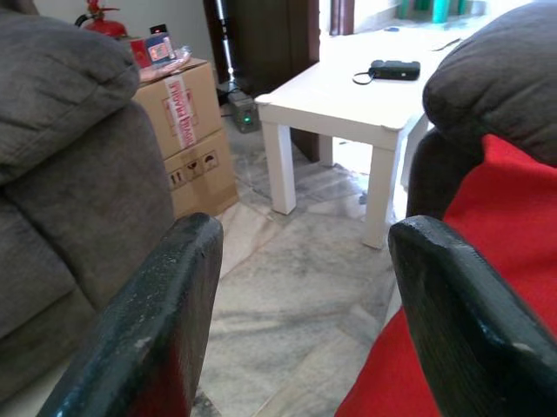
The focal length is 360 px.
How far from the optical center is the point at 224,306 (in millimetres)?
818

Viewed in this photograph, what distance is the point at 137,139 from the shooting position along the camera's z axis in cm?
56.5

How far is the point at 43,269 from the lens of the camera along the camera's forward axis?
0.525 m

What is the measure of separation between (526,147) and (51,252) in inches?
24.16

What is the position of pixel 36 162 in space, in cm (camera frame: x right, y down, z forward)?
(-31.9, -5.9, 45.6)

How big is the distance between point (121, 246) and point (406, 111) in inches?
24.23

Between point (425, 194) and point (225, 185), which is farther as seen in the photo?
point (225, 185)

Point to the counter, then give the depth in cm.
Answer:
(348,96), 80.4 cm

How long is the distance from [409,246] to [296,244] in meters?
0.854

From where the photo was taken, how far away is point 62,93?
0.439 metres

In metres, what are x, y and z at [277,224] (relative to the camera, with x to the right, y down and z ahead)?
(-0.012, 0.046, 1.001)

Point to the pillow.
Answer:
[516, 224]

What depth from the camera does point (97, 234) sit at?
0.582 metres

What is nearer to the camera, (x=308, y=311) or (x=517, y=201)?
(x=517, y=201)

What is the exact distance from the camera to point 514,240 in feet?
0.922

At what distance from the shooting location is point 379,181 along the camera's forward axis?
78.2cm

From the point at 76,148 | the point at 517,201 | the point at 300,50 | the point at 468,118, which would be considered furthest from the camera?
the point at 300,50

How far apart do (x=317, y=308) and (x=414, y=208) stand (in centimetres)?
40.4

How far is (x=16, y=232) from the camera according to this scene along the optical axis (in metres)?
0.486
